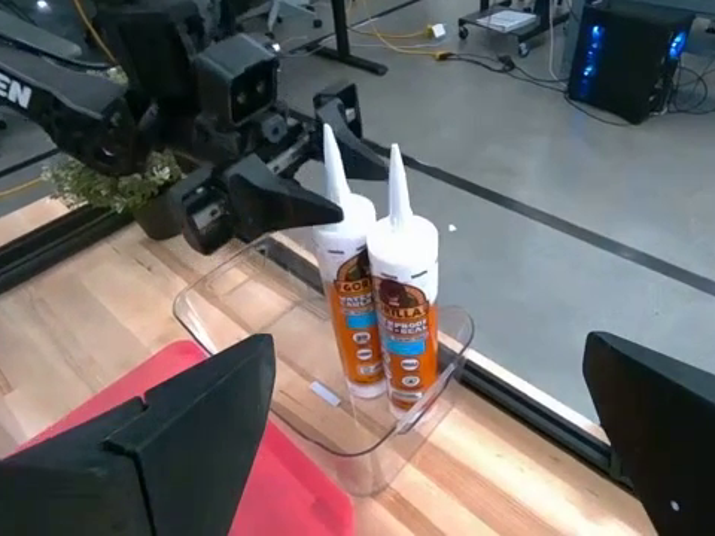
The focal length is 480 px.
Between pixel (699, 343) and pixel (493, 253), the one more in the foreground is pixel (699, 343).
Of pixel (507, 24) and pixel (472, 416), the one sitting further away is pixel (507, 24).
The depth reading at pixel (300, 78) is 3.19 metres.
